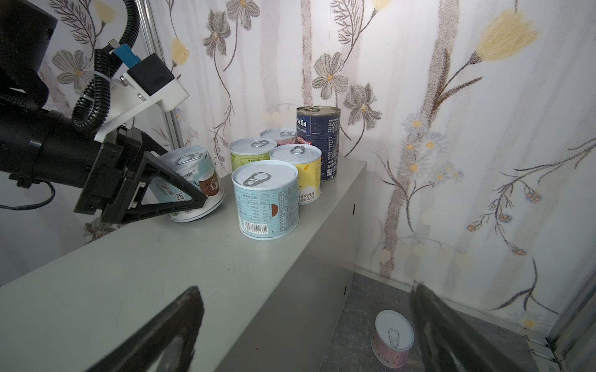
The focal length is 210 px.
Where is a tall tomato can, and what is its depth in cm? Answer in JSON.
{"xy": [317, 141], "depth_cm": 33.1}
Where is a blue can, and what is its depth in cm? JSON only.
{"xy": [188, 161], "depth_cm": 25.2}
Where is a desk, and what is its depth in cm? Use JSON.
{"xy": [154, 264], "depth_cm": 20.4}
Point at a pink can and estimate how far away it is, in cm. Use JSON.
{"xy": [391, 338], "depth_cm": 42.2}
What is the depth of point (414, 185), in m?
0.530
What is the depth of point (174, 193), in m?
0.242
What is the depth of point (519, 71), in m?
0.378
